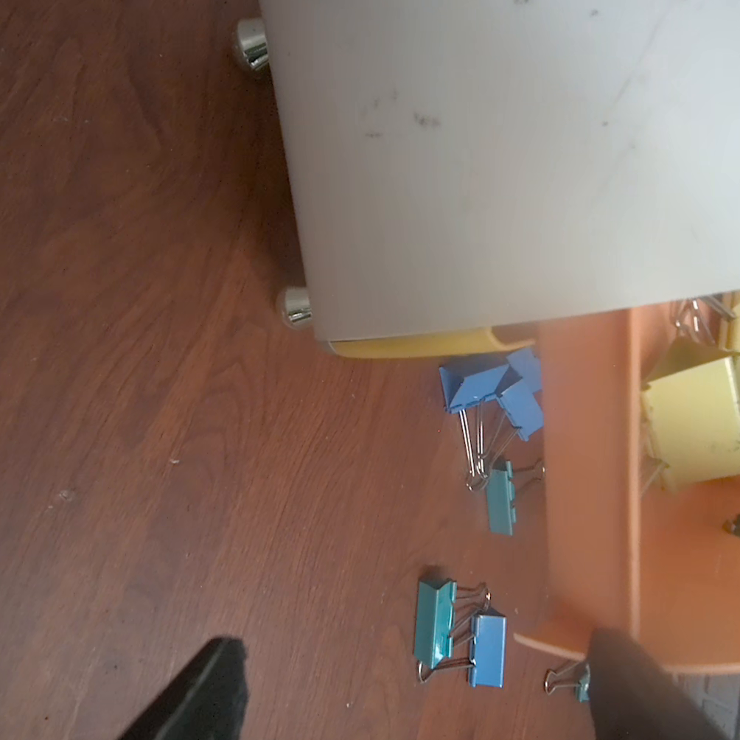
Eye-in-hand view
What forward distance along the approach axis separates the fingertips from the blue clip seen at (488, 623)?
=> 19.9 cm.
I need to line up with the blue clip seen at (488, 623). How far sideways?
=> Right by 5.2 cm.
